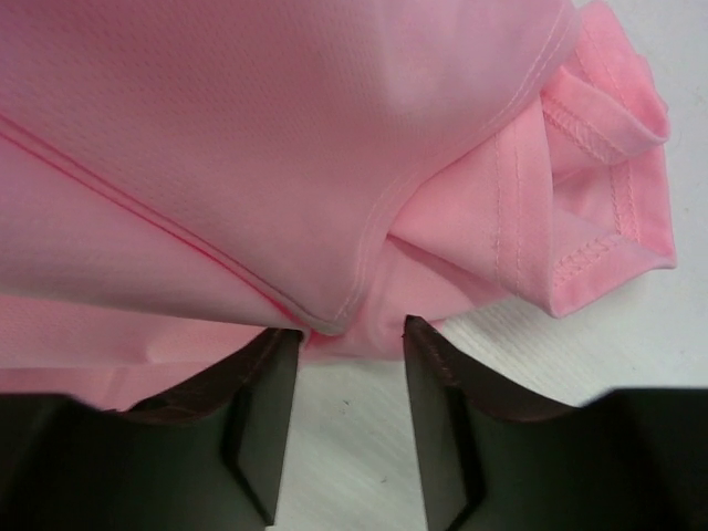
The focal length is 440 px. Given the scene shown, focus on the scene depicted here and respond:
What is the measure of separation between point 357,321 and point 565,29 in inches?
4.80

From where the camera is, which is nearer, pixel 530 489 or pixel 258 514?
pixel 530 489

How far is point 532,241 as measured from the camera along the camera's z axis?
0.486ft

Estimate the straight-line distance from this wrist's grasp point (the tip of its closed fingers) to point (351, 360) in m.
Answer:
0.027

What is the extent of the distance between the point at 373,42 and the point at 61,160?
6.6cm

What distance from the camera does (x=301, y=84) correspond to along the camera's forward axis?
0.092m

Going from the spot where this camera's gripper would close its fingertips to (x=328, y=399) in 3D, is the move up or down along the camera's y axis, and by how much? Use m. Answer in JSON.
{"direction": "down", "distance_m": 0.032}

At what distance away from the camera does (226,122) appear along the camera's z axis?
0.290ft

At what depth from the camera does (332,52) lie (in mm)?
90

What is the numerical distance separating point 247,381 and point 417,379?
5.3 centimetres

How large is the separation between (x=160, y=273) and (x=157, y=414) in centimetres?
3.6

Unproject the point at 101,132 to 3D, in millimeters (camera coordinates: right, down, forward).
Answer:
(-43, -23, 75)

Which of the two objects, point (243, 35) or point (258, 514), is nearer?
point (243, 35)

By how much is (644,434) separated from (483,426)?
0.032 m

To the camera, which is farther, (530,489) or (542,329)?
(542,329)

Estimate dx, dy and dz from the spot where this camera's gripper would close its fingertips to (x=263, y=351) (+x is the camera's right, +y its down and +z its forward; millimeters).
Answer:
(-22, 1, -40)

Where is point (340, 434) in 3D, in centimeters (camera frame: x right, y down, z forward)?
(-0.4, 6.7, 17.0)

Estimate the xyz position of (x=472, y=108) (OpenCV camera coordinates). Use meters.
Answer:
(0.038, -0.048, 0.134)

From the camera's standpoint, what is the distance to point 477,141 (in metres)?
0.151

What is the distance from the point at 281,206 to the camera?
0.357ft

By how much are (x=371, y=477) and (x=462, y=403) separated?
0.374 ft

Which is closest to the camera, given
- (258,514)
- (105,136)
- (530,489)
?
(530,489)

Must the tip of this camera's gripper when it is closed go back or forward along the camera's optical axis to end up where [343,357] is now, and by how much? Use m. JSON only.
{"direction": "forward", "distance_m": 0.021}

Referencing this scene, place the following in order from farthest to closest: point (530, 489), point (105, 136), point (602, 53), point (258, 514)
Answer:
point (602, 53), point (258, 514), point (105, 136), point (530, 489)

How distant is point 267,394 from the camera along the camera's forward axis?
0.107m

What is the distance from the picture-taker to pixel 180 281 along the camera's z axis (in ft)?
0.315

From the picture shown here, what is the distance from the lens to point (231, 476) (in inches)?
3.10
